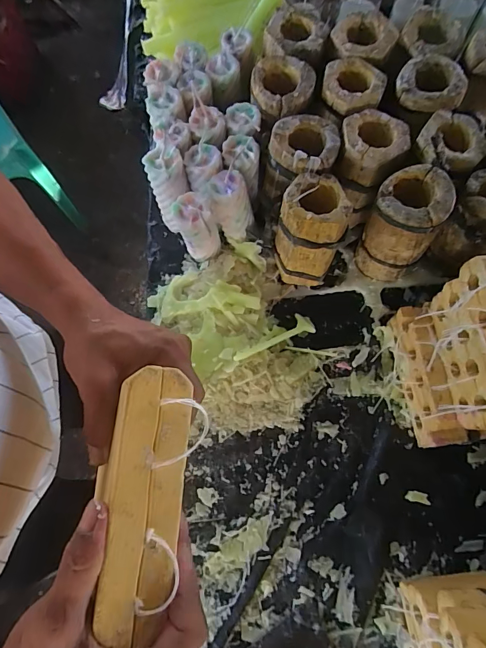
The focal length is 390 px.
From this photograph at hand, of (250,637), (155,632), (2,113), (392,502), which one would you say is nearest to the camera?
(155,632)

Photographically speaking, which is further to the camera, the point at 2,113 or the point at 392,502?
the point at 2,113

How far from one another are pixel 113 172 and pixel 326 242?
1.554 meters

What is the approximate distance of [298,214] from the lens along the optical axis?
495 millimetres

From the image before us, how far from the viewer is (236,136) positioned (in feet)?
1.852

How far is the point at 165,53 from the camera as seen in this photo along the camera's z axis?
0.674 metres

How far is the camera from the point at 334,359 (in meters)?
0.598

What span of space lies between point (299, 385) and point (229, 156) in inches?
13.68

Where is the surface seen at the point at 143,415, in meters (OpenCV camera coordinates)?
(-0.063, 0.058, 0.249)

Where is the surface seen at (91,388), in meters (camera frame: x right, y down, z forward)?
(-0.113, 0.048, 0.290)

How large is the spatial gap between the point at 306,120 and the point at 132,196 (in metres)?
1.331

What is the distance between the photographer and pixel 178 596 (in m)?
0.230

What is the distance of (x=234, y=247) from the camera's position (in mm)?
632

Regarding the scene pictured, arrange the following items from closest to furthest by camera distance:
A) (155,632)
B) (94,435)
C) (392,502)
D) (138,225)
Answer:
(155,632) → (94,435) → (392,502) → (138,225)

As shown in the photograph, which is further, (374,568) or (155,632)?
(374,568)

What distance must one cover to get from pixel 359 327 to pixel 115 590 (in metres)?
0.494

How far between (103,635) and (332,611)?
38.7 cm

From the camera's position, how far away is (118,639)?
0.219m

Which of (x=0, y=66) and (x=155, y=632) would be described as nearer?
(x=155, y=632)

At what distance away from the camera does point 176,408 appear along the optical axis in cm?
25.6

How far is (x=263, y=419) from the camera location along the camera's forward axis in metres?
0.565

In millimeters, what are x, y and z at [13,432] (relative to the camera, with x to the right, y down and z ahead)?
(-176, 83, 300)

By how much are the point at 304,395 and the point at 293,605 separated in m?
0.264
